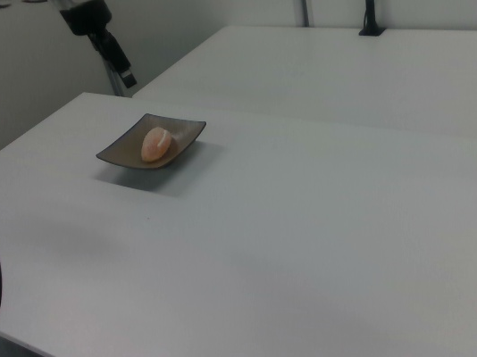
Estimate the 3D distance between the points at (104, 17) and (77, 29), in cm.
5.1
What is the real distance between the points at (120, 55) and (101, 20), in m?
0.066
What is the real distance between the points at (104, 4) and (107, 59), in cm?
9.3
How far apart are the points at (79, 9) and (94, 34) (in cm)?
4.7
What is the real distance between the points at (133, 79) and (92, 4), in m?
0.148
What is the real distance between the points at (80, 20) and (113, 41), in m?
0.063
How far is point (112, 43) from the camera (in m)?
0.918
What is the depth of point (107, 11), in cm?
93.7
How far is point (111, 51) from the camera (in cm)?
92.2
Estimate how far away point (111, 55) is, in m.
0.924
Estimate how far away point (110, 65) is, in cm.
105.1
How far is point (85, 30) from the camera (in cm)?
92.2
